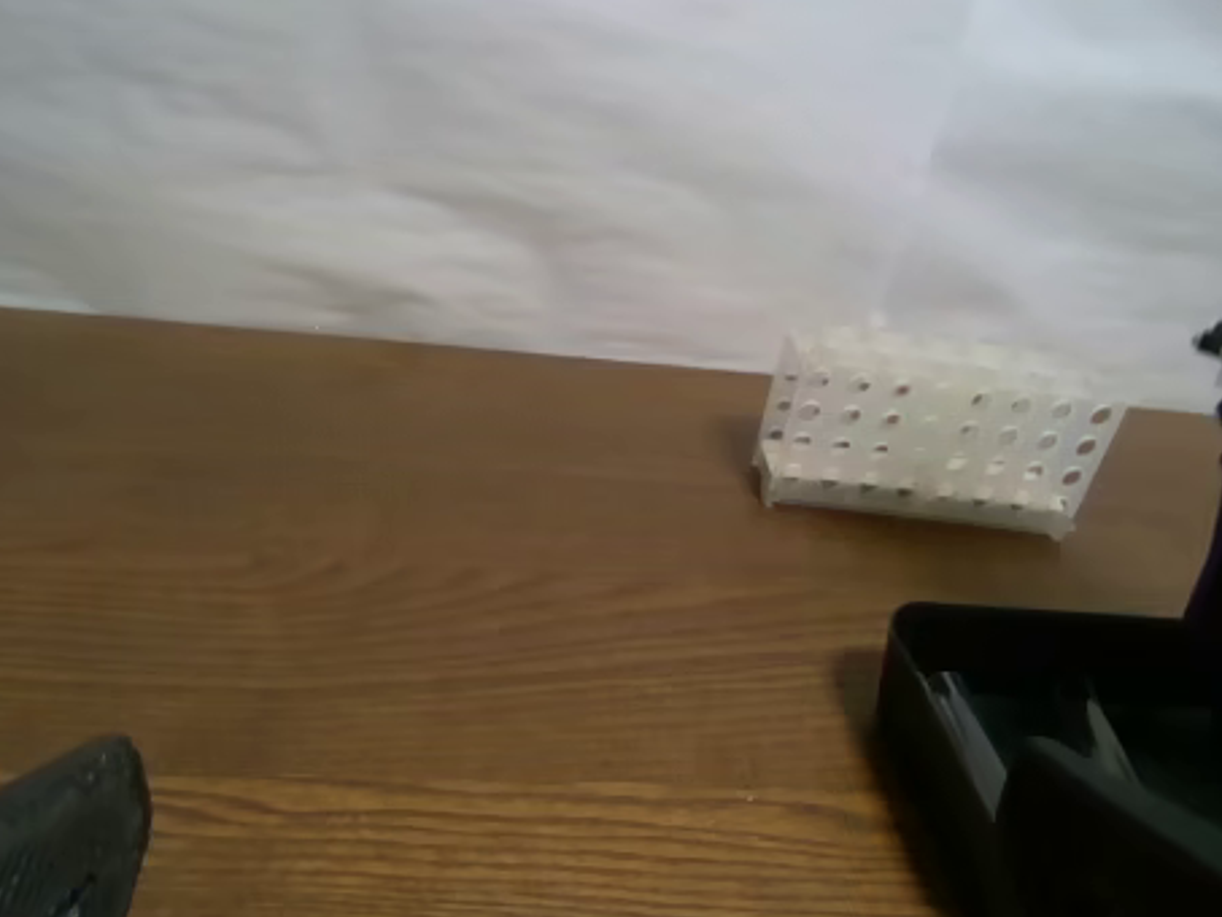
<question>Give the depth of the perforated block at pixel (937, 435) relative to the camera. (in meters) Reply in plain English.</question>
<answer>Relative to the camera, the perforated block at pixel (937, 435) sits at a depth of 0.478 m.</answer>
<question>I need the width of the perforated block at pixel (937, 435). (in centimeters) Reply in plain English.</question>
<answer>For the perforated block at pixel (937, 435), the width is 10.0 cm.</answer>
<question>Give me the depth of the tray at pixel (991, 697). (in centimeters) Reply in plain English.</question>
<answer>The tray at pixel (991, 697) sits 37.0 cm from the camera.</answer>
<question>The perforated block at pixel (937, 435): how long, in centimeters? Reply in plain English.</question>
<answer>Based on the photo, the length of the perforated block at pixel (937, 435) is estimated at 19.2 cm.</answer>
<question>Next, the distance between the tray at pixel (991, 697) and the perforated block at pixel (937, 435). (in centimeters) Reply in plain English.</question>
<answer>distance from the tray at pixel (991, 697) to the perforated block at pixel (937, 435) is roughly 16.0 cm</answer>
